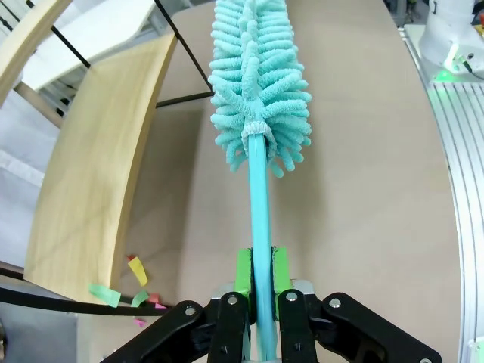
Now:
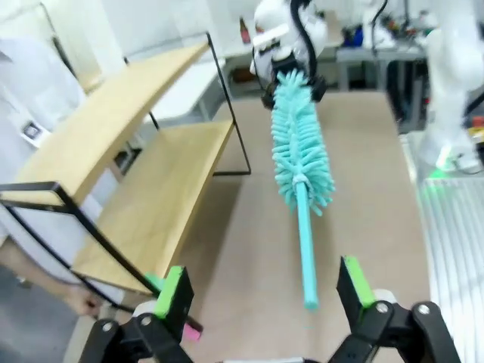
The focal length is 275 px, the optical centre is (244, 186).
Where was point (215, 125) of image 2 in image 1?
[151, 47]
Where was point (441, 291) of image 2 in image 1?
[461, 226]
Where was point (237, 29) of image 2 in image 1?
out of view
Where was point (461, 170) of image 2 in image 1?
[473, 73]
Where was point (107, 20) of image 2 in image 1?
out of view
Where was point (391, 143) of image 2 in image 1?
[391, 39]
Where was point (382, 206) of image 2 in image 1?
[390, 123]
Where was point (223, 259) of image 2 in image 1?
[194, 216]
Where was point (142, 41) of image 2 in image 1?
out of view
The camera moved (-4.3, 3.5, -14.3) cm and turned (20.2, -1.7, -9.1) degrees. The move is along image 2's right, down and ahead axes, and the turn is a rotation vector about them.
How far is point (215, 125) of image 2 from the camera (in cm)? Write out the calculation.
Same point in image 1: (151, 47)
Lens distortion: too large to triangulate
Estimated depth ≈ 58.4 cm
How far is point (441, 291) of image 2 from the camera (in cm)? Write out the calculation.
Same point in image 1: (461, 226)
Lens distortion: too large to triangulate
Estimated depth ≈ 47.6 cm
